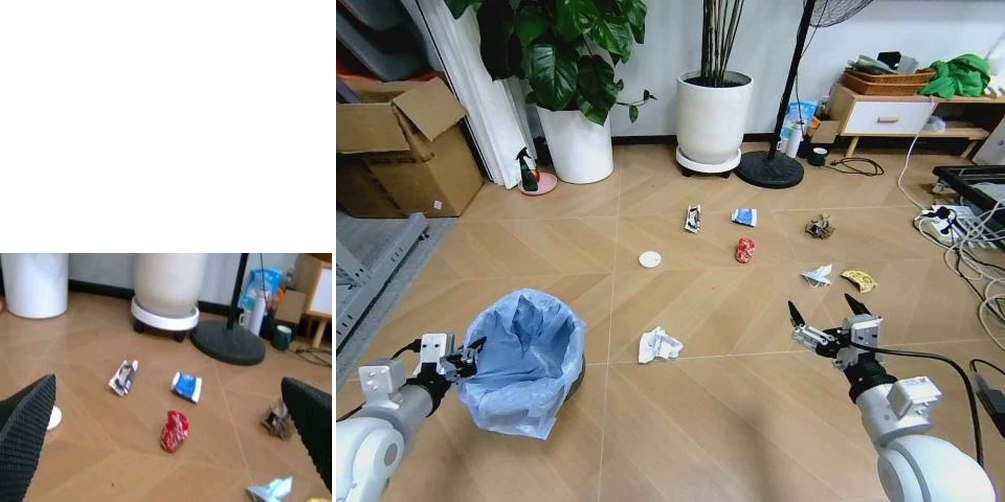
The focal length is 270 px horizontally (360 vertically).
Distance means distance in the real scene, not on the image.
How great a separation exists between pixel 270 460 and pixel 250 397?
0.309m

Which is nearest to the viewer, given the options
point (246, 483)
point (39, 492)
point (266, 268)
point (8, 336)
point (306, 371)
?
point (39, 492)

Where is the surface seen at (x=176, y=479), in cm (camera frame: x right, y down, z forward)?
(2.6, 22.1, 76.4)

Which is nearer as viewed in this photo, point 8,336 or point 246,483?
point 246,483

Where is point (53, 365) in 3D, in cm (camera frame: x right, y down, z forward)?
(-48.4, -3.8, 108.5)

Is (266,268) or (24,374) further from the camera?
(266,268)

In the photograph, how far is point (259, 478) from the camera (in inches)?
32.78

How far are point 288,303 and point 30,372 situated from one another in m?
1.442

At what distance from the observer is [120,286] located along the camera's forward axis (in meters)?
1.850

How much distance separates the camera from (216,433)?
0.957 metres

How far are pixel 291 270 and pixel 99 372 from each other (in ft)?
4.537

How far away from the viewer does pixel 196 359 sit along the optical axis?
1353 millimetres

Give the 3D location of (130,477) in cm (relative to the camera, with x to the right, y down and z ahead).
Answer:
(-10.4, 21.4, 73.8)

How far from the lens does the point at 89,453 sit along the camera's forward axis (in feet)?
2.532

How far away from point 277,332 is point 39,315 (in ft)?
4.493

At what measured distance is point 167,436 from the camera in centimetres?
83.9

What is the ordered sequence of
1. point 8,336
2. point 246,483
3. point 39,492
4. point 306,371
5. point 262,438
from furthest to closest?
point 306,371, point 8,336, point 262,438, point 246,483, point 39,492

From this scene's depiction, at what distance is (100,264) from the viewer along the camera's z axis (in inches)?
70.93

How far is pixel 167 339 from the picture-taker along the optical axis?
1476mm

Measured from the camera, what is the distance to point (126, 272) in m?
1.821

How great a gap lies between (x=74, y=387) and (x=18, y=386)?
206 mm

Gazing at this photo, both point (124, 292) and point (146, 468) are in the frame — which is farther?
point (124, 292)

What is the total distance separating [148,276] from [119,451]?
778 mm
